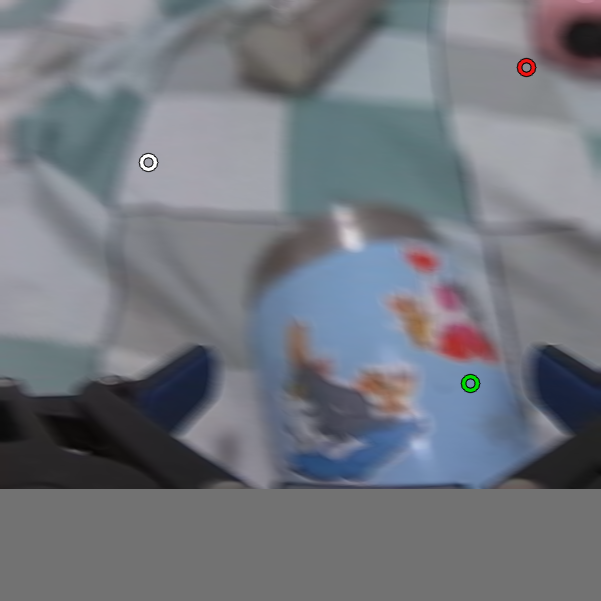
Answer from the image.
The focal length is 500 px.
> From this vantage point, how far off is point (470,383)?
~12.5 cm
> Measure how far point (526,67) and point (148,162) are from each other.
~28.9 cm
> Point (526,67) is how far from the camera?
~34.4 cm
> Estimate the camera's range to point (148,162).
~27.9 cm
